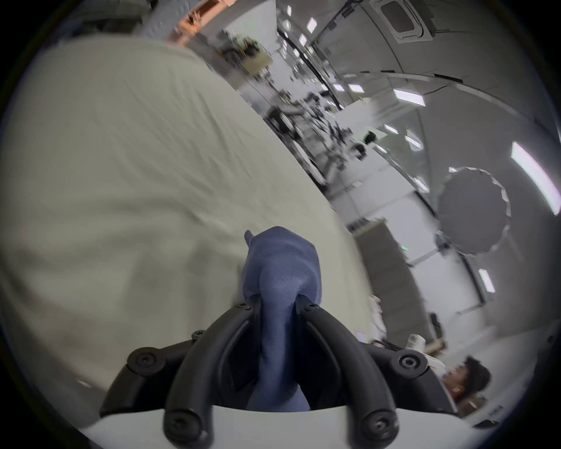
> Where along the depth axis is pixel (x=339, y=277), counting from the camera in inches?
Pixel (x=339, y=277) sits about 24.3 inches away.
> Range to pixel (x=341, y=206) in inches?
I'd estimate 136.1 inches.
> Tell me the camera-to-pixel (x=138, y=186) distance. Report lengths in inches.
Pixel (x=138, y=186) sits about 6.1 inches away.
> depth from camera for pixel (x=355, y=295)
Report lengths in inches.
Looks like 27.8 inches.
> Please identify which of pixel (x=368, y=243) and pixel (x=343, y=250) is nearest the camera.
The closer one is pixel (x=343, y=250).
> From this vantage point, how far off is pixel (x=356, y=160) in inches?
Depth: 154.4 inches.
